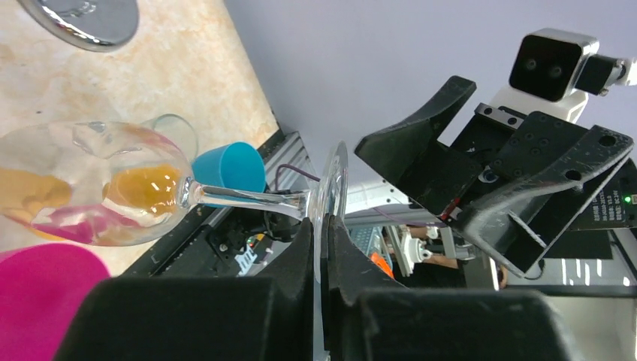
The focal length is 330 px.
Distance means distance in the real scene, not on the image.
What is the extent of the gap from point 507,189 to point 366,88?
2.016ft

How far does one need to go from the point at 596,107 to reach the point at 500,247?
61.6cm

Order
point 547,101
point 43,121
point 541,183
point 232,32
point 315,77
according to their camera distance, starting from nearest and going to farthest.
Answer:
point 541,183, point 547,101, point 43,121, point 232,32, point 315,77

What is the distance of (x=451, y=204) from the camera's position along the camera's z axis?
0.775 ft

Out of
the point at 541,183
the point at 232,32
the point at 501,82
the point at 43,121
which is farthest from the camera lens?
the point at 232,32

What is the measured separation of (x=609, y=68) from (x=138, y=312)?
0.288 m

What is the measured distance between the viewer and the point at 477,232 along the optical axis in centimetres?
16.2

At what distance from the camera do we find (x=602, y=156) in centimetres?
18.2

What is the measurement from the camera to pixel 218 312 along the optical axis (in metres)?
0.032

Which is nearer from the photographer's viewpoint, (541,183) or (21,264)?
(541,183)

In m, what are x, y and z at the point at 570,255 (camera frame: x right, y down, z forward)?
(0.624, 0.189, 0.812)

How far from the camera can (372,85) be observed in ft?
2.406

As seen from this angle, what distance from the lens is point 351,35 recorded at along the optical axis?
692mm

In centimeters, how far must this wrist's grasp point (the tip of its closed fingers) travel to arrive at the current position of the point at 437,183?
13.1

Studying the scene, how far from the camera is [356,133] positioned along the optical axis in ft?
2.679

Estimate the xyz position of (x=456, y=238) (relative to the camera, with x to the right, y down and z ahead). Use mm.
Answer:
(403, 177, 985)

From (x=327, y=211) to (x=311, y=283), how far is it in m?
0.060

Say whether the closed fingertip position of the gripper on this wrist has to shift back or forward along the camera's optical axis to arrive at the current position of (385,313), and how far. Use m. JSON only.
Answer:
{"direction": "back", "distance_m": 0.117}

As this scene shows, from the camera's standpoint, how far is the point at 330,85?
76.8 cm

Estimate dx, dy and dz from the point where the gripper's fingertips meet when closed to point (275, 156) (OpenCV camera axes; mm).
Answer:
(-114, -75, 612)

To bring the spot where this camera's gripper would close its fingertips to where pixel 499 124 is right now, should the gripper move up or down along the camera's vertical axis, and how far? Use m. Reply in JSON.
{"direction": "up", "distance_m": 0.062}

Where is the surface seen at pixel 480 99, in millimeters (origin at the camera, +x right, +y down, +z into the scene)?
(326, -168, 671)

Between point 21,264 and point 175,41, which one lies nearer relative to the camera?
point 21,264

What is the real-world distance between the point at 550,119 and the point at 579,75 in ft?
0.134

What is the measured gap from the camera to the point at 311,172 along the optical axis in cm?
90.4

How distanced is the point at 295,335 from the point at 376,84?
728 mm

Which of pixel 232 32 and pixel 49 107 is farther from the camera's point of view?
pixel 232 32
